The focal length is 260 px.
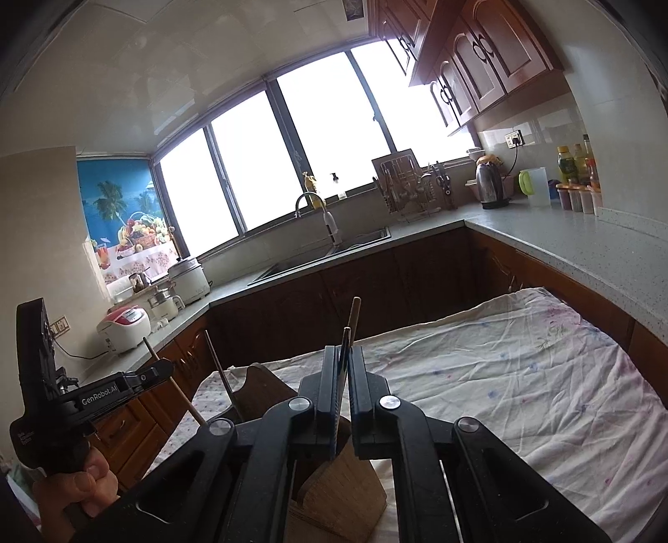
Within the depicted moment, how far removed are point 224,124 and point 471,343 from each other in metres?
2.335

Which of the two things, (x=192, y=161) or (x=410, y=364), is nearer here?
(x=410, y=364)

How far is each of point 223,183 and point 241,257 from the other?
2.163ft

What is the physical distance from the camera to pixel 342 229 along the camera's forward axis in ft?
5.458

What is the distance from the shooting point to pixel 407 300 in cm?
120.5

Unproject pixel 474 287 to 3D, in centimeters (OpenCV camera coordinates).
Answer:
(65.1, 0.4, 111.6)

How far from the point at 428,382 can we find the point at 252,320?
1.191m

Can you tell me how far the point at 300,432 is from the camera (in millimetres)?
71

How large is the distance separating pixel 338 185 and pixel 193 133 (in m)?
1.453

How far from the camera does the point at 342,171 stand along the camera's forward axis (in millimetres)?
1732

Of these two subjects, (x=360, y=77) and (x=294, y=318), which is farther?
(x=360, y=77)

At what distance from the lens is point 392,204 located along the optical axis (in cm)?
141.7

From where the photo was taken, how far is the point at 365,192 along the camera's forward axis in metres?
1.582

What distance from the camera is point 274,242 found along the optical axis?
180.6 centimetres

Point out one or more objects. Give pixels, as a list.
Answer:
- thin dark utensil [345,347]
- grey speckled stone bench [585,251]
- wire dish rack [403,184]

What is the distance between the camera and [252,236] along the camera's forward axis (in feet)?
6.010

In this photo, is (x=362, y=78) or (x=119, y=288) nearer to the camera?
(x=119, y=288)

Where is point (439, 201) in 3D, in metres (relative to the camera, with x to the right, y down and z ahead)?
(0.590, -0.502, 1.388)
